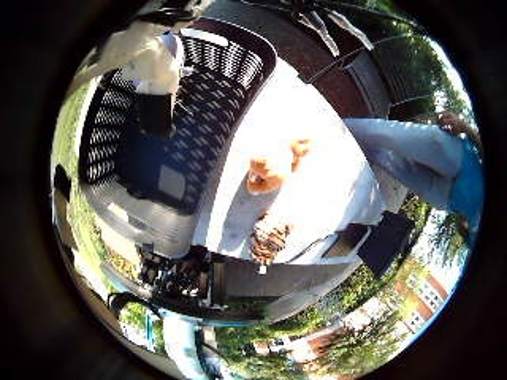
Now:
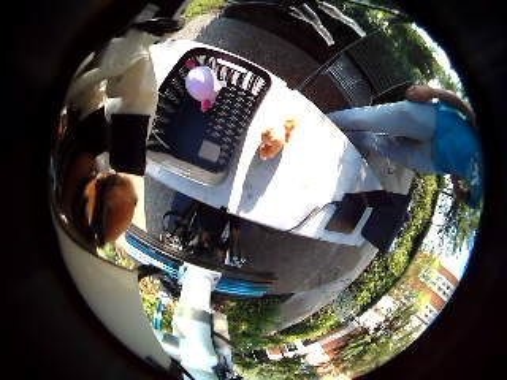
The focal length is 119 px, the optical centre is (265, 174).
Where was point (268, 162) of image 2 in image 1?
[260, 197]
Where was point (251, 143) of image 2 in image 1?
[234, 167]
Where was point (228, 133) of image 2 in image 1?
[197, 156]
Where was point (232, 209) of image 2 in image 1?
[210, 248]
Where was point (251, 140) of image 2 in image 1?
[234, 162]
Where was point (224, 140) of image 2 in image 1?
[190, 166]
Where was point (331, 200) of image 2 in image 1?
[334, 230]
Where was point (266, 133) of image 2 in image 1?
[259, 164]
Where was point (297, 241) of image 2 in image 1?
hidden
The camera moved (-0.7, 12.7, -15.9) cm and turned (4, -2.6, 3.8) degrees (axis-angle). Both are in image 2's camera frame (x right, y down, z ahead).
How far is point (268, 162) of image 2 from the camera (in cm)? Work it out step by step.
In image 1: (260, 197)
Lens distortion: small
Without the rotation = (260, 197) rotated by (-4, 2.6, -3.8) degrees = (267, 206)
Disparity in y = 206 - 162 = 44 px
Pixels from centre = 206 - 174 = 32 px
Depth = (focal length * move down - pixels from centre * move ahead) / disparity = (119 * 12.7 - 32 * (-15.9)) / 44 = (1511.3 - (-508.8)) / 44 = 2020.1 / 44 = 45.9 cm
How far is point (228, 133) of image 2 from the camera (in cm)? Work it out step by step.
In image 1: (197, 156)
Lens distortion: too large to triangulate
Estimated depth: about 40.2 cm
